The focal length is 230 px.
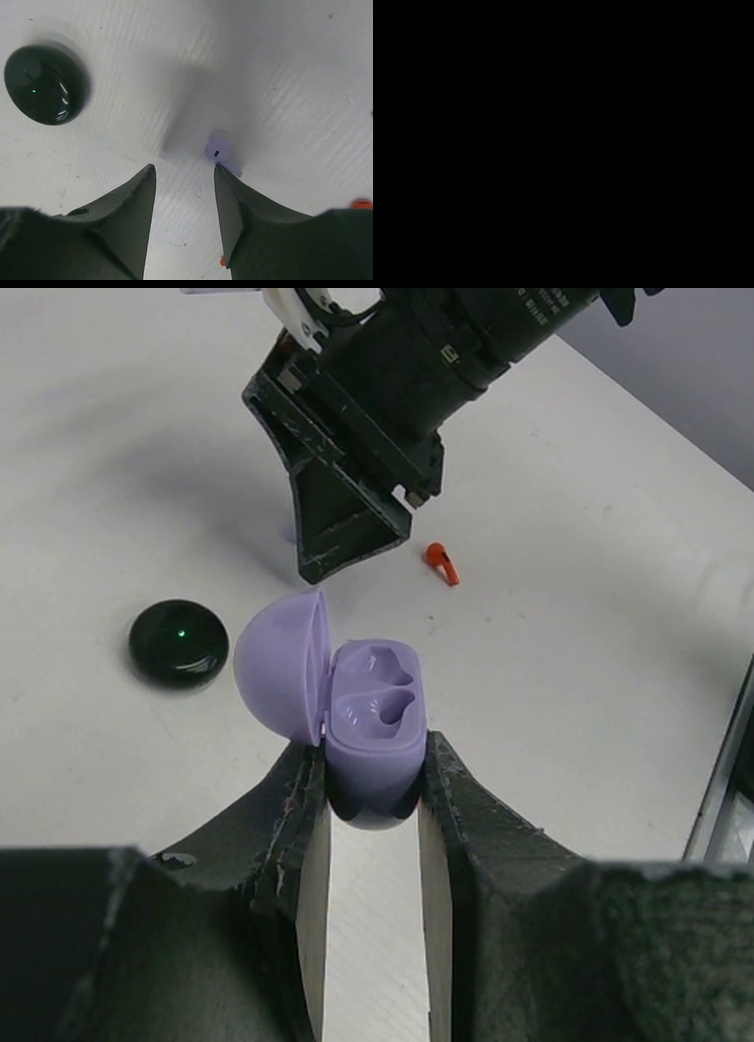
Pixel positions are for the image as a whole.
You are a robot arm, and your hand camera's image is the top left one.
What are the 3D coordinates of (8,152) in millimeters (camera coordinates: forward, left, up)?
(185, 148, -9)

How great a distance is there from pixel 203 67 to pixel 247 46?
2.7 cm

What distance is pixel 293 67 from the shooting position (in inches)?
4.89

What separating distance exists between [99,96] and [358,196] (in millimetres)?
186

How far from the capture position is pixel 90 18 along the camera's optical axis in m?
0.131

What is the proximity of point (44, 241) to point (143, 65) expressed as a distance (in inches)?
4.63

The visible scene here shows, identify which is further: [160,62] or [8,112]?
[8,112]

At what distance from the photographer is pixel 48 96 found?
0.134 meters

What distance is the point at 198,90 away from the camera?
13.8 cm

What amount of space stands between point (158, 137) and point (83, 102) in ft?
0.173

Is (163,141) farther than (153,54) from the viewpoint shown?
Yes

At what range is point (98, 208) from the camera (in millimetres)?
78

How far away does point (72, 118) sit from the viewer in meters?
0.146

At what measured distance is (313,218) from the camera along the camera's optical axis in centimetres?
4.0

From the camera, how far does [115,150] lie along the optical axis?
167 millimetres

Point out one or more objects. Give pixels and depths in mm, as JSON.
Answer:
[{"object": "lavender earbud", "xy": [219, 153], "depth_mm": 154}]

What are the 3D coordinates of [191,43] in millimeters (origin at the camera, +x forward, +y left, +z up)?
(128, -3, 56)
